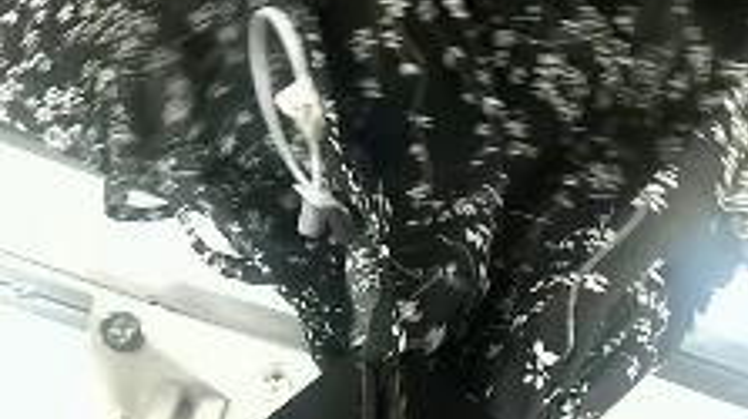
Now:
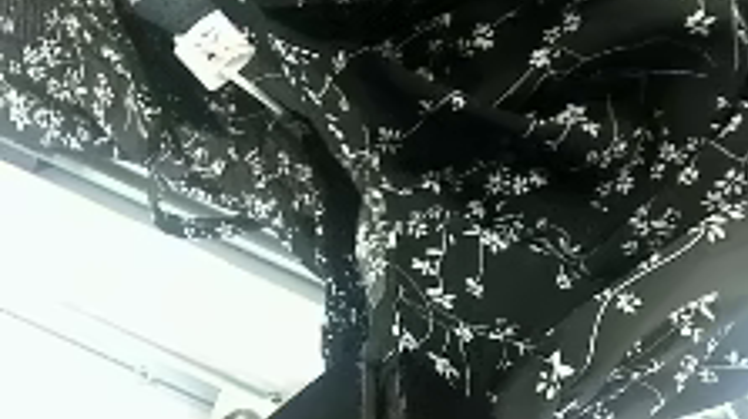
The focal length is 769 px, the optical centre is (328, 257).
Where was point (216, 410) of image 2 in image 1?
[93, 316]
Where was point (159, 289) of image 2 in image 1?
[25, 204]
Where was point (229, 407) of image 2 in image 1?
[106, 312]
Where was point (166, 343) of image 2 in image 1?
[38, 257]
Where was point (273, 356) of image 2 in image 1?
[143, 260]
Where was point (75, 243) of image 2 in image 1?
out of view
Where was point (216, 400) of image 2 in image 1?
[91, 306]
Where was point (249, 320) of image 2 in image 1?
[117, 226]
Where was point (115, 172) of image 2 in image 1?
out of view
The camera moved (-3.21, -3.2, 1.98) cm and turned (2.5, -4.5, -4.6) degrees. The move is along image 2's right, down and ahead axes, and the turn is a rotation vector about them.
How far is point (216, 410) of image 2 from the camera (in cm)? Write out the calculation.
Same point in image 1: (93, 316)
Lens distortion: small
Corrected for the turn = (93, 316) rotated by (-2.5, 4.5, 4.6) degrees = (152, 332)
Parallax in y = 332 - 410 = -78 px
Pixels from centre = 332 - 257 = 75 px
Depth = (focal length × move down - pixels from centre × move ahead) / parallax = (769 × (-3.2) - 75 × 1.98) / (-78) = (-2460.8 - 148.5) / (-78) = -2609.3 / (-78) = 33.5 cm
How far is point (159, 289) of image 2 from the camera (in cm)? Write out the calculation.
Same point in image 1: (25, 204)
Lens distortion: small
Corrected for the turn = (25, 204) rotated by (-2.5, 4.5, 4.6) degrees = (97, 218)
Parallax in y = 218 - 289 = -71 px
Pixels from centre = 218 - 257 = -39 px
Depth = (focal length × move down - pixels from centre × move ahead) / parallax = (769 × (-3.2) - (-39) × 1.98) / (-71) = (-2460.8 - (-77.22)) / (-71) = -2383.58 / (-71) = 33.6 cm
